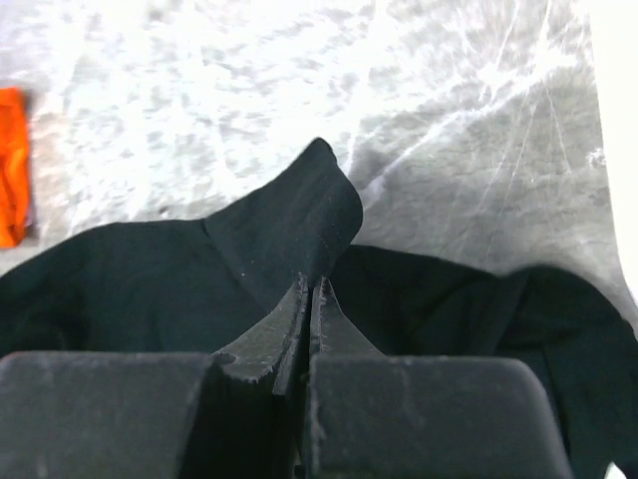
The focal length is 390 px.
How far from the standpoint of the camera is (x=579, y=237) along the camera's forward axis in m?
0.247

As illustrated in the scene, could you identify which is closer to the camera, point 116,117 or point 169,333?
point 169,333

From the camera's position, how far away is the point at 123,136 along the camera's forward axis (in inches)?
16.94

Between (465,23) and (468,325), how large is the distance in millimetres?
210

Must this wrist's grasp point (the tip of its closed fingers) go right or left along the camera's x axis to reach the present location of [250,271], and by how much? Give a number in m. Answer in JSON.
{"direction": "left", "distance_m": 0.061}

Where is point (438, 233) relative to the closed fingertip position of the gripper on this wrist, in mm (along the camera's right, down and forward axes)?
(86, -22, 137)

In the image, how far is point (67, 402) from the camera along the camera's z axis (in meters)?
0.031

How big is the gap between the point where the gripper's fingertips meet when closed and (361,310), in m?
0.157

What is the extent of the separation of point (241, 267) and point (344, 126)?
0.495 ft

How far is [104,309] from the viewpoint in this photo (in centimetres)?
41.0

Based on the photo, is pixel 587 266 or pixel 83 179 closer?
pixel 587 266

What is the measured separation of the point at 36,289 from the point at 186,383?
19.28 inches

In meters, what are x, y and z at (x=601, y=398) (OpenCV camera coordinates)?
(0.166, 0.097, 0.234)

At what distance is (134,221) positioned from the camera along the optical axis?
43.1 cm

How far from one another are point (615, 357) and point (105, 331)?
0.444m

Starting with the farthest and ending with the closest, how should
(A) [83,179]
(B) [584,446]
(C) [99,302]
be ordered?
1. (A) [83,179]
2. (C) [99,302]
3. (B) [584,446]

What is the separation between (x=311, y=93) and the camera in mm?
324

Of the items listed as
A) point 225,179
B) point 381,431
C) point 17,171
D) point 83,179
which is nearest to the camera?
point 381,431

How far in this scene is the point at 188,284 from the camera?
38.3cm

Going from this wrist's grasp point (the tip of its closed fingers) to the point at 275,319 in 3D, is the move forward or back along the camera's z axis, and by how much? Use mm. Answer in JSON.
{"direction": "back", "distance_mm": 50}

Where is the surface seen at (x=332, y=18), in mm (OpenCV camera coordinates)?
(4, -175, 311)

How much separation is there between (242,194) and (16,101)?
0.365 metres

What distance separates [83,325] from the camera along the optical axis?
0.414m

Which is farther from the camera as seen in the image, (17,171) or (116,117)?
(17,171)

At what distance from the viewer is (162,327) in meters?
0.393

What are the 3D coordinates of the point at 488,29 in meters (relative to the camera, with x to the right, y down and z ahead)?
(0.109, -0.141, 0.262)

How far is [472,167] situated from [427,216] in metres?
0.046
